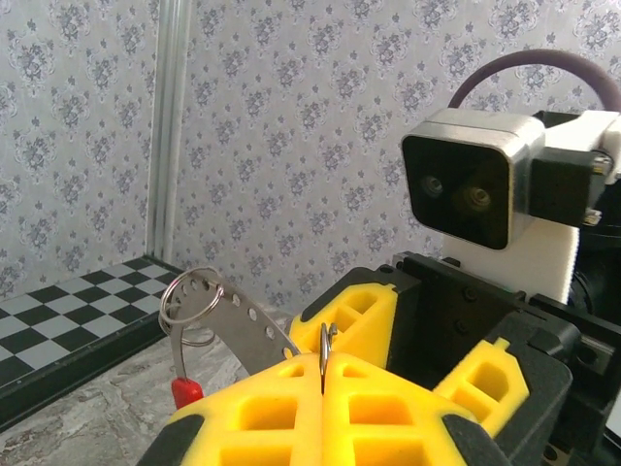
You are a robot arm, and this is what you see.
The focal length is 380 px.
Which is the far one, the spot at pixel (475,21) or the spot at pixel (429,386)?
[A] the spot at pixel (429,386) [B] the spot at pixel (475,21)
[B]

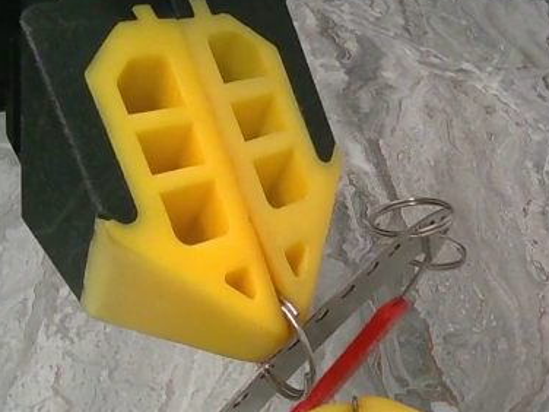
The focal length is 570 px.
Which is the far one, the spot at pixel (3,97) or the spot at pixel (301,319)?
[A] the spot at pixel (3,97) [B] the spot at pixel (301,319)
[A]

